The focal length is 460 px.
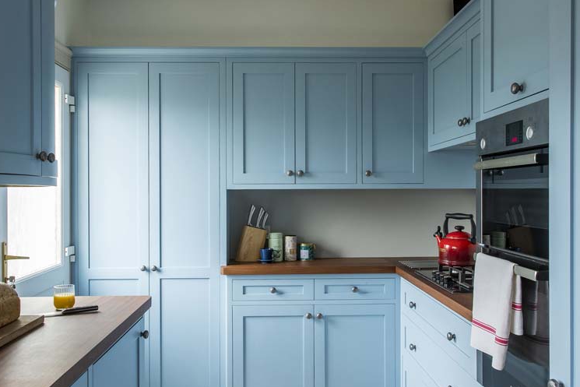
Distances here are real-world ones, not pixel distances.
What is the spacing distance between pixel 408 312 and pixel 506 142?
4.73 ft

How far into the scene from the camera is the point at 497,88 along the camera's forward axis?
1.56 m

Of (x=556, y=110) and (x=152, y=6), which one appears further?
(x=152, y=6)

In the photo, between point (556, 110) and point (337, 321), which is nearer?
point (556, 110)

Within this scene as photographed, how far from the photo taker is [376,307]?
2.79 m

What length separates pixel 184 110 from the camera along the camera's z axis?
9.29 feet

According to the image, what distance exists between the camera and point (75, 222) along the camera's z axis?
281 cm

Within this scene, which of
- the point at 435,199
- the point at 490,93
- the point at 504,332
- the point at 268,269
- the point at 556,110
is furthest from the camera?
the point at 435,199

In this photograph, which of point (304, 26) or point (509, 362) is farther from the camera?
point (304, 26)

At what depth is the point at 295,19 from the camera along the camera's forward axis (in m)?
3.15

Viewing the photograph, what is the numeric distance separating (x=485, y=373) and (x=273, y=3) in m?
2.62

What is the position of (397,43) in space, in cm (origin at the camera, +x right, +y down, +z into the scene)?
(76, -106, 318)

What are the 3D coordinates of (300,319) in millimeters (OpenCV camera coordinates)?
(67, 765, 2783)

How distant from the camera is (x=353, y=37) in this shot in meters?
3.17

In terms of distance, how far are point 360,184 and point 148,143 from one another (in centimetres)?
135

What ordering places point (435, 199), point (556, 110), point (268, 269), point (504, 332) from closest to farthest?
point (556, 110), point (504, 332), point (268, 269), point (435, 199)

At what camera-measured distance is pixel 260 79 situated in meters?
2.85

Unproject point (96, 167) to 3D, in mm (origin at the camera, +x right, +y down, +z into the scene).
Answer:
(-1194, -160, 2813)

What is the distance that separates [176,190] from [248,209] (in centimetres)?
57

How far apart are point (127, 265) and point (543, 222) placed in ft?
7.72

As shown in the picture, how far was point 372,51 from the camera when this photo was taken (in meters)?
2.85

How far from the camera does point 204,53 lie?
2.82m

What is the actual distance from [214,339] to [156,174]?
108cm
